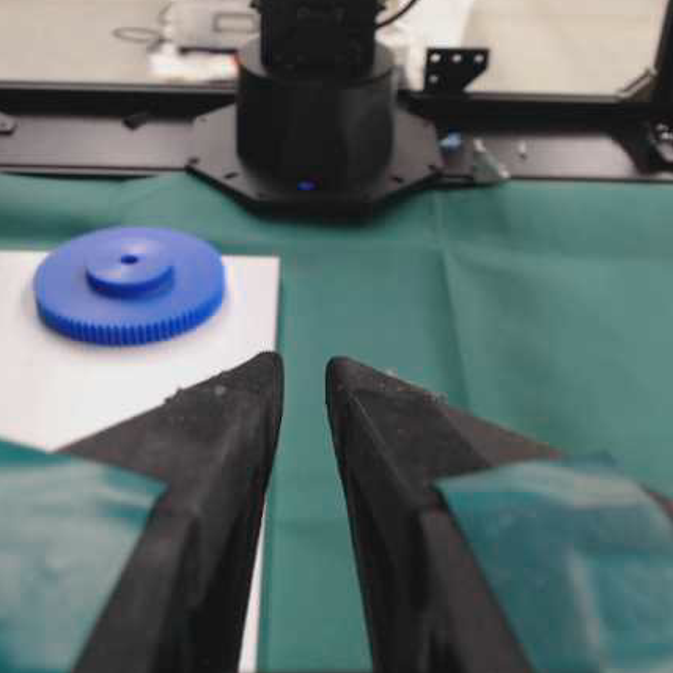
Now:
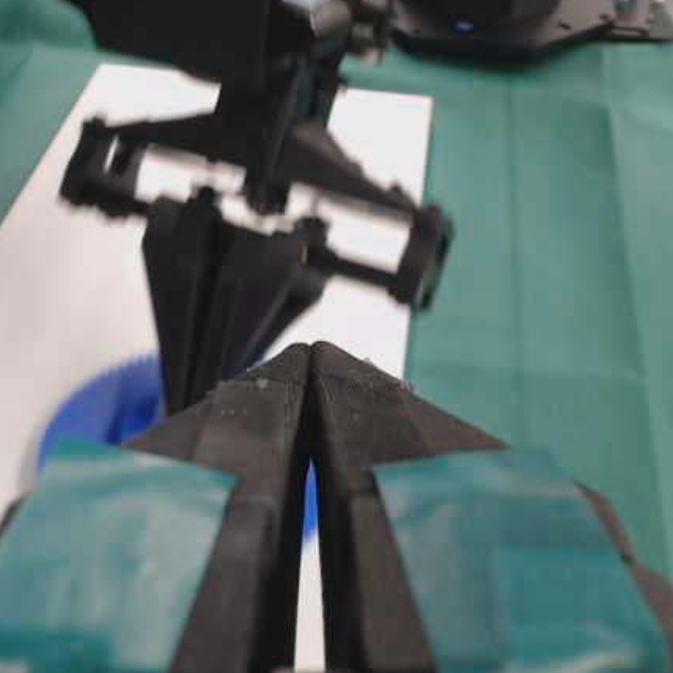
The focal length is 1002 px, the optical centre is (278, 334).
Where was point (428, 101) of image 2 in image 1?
[276, 261]
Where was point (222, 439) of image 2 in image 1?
on the gripper
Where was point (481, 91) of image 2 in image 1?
[325, 246]
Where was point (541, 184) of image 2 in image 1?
[385, 331]
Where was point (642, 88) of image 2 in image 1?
[472, 230]
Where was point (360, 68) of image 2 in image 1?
[210, 236]
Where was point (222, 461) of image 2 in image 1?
on the gripper
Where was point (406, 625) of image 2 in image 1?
on the gripper
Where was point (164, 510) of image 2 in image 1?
on the gripper
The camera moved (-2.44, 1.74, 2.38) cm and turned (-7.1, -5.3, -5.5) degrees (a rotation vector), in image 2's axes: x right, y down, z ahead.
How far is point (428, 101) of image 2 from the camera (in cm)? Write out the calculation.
Match in image 1: (276, 261)
Lens distortion: small
Without the rotation = (276, 261) rotated by (7.1, 5.3, 5.5) degrees = (383, 139)
Disparity in x = 383 − 428 = -45 px
Pixels from centre = 383 − 278 = 105 px
Depth = (focal length × move right − pixels from centre × move ahead) / disparity = (1002 × (-2.44) − 105 × 2.38) / (-45) = (-2444.88 − 249.9) / (-45) = -2694.78 / (-45) = 59.9 cm
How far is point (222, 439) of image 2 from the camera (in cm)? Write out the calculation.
Match in image 1: it moves with the camera, so can't triangulate
Estimated depth ≈ 10.3 cm
